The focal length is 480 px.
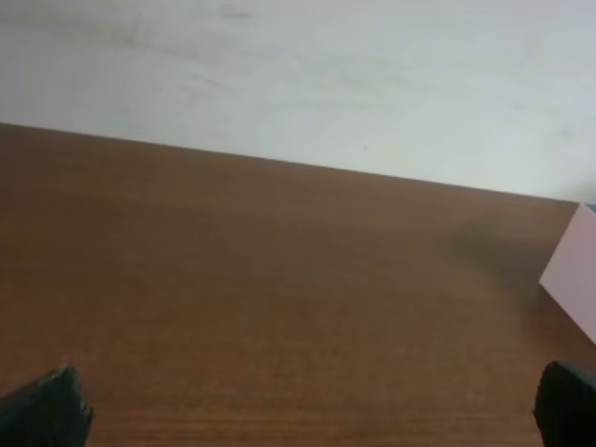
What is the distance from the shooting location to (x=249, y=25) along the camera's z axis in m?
0.550

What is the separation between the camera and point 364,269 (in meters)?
0.439

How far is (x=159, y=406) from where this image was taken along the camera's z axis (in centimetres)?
28.5

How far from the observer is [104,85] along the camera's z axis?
0.581 meters

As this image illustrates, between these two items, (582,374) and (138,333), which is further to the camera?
(138,333)

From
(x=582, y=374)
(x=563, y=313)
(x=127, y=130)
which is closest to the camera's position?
(x=582, y=374)

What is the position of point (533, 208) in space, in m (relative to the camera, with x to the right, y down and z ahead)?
(0.321, -0.021, 0.629)

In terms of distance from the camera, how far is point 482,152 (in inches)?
25.08

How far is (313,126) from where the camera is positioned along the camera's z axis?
2.011ft

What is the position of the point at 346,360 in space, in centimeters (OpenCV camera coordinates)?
(3.5, 9.8, 33.9)

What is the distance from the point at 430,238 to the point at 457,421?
0.237 metres

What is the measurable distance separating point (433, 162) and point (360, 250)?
24.0 cm

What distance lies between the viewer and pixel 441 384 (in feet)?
1.088

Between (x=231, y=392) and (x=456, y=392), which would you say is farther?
(x=456, y=392)

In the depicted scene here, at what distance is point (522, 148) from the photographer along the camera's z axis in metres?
0.635

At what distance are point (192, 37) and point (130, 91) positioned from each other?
10.2 centimetres

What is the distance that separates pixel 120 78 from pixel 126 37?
0.161ft

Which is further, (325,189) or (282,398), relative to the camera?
(325,189)

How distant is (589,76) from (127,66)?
576 mm

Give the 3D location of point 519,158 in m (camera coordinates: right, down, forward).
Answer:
(0.307, -0.090, 0.642)

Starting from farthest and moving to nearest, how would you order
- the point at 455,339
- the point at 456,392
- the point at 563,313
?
1. the point at 563,313
2. the point at 455,339
3. the point at 456,392

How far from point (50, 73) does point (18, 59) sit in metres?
0.037

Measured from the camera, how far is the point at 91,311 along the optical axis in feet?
1.127
